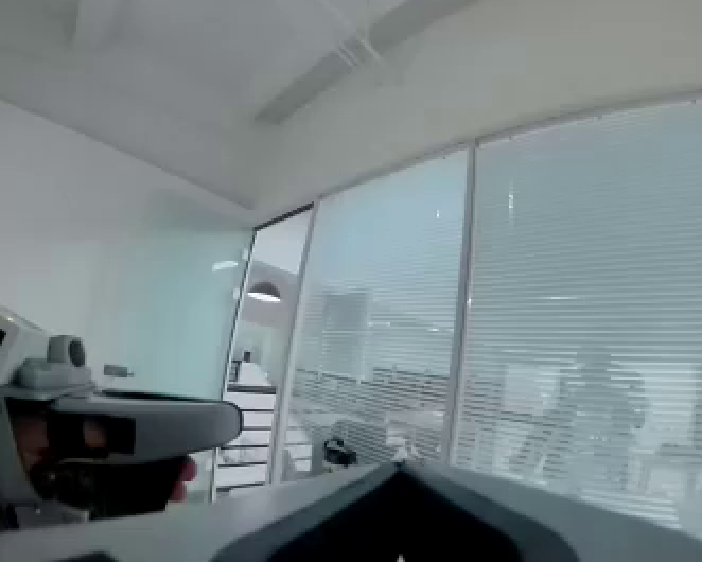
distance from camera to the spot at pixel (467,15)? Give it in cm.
152.9
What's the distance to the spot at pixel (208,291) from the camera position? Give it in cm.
246.7
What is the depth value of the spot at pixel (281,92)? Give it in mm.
2408
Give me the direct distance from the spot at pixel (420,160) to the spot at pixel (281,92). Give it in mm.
1582
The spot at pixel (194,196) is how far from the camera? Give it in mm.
2468
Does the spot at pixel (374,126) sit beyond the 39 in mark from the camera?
Yep
